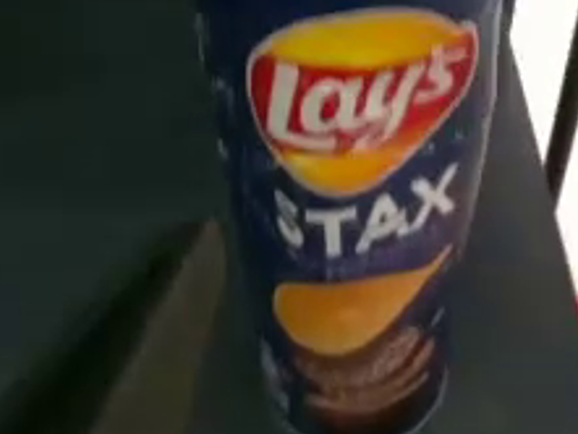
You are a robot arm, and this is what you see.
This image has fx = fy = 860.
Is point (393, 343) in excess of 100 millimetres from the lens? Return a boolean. True
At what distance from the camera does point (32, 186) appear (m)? 0.387 metres
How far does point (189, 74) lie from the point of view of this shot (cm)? 43.5 centimetres
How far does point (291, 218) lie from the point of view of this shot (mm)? 189 millimetres
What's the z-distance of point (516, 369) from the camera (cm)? 30.5 centimetres
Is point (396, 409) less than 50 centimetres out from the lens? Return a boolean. True
